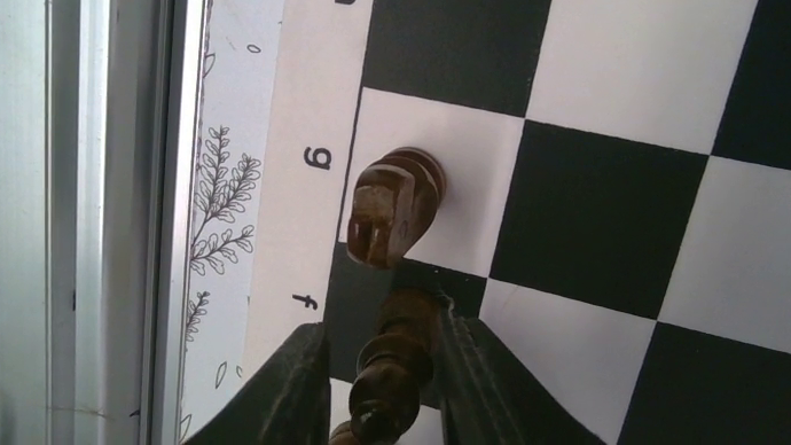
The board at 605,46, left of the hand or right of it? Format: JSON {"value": "right"}
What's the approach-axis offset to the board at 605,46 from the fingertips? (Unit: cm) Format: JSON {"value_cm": 3.0}
